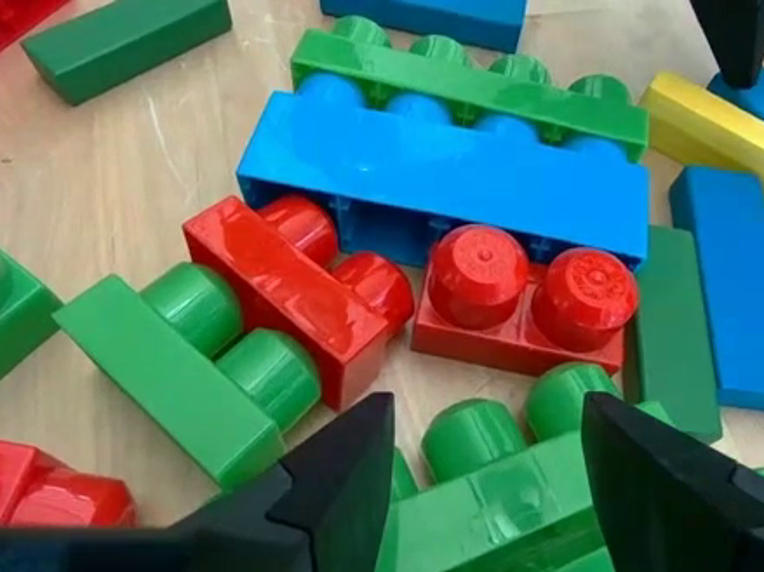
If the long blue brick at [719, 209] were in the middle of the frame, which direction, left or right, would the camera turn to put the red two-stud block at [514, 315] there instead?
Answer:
left
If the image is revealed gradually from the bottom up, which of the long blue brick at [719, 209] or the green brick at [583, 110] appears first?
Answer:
the long blue brick
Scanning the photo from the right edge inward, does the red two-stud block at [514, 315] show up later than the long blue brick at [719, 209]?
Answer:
yes
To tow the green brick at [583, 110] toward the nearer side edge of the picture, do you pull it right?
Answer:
yes
